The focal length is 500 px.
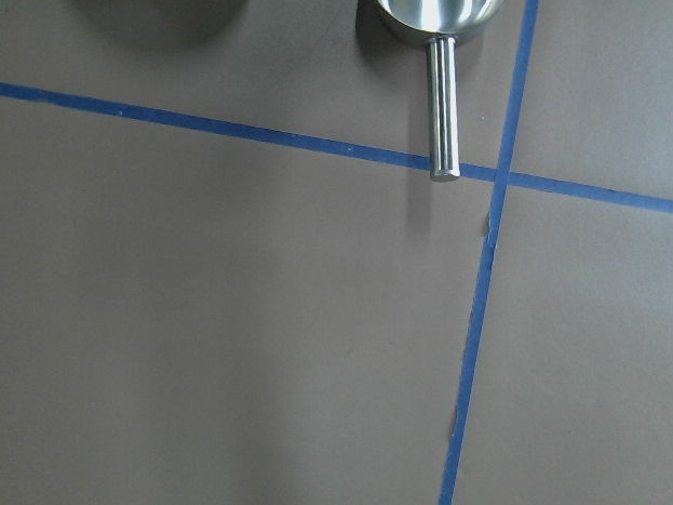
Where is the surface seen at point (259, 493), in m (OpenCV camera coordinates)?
(-0.058, 0.181, 0.375)

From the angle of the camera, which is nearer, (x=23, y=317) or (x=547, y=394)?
(x=23, y=317)

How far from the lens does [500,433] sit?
38.6cm

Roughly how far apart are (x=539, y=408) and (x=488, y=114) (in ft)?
0.756

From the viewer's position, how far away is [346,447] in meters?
0.379

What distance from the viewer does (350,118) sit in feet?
1.231

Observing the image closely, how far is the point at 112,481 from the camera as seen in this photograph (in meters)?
0.368

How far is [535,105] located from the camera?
38.3 cm

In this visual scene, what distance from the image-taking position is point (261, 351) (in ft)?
1.227

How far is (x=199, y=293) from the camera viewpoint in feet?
1.216

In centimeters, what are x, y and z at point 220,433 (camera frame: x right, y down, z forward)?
(-8.6, 13.5, 37.3)

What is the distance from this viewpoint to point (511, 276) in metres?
0.384

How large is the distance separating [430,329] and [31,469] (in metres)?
0.312

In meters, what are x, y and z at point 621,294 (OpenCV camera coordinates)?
(0.223, 0.033, 0.390)

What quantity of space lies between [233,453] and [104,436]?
0.096m

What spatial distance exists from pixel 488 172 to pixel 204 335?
0.247 metres

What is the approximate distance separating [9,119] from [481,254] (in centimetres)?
36.2

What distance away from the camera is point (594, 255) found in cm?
38.8

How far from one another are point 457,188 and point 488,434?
191 mm

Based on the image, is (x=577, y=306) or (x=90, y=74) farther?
(x=577, y=306)
